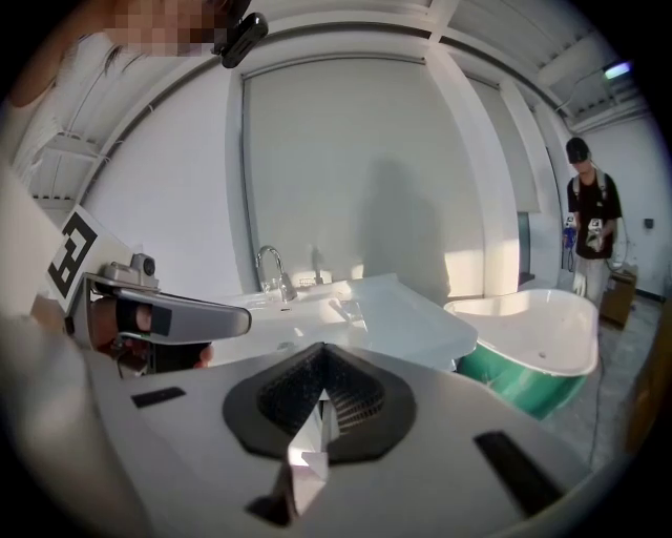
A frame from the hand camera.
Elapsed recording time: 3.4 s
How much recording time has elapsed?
3.4 s
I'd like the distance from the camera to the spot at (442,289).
About 87 cm.
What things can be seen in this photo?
There is a white basin with a metal tap, a bathtub, a gripper, a hand-held device, a covered window, a cardboard box and people.
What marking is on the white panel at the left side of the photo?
It has a bold black, blocky square-edged marking on a white background.
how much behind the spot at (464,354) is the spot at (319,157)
About 54 cm.
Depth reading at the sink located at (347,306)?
About 59 cm.
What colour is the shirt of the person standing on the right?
Black
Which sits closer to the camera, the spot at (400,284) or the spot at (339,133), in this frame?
The spot at (400,284).
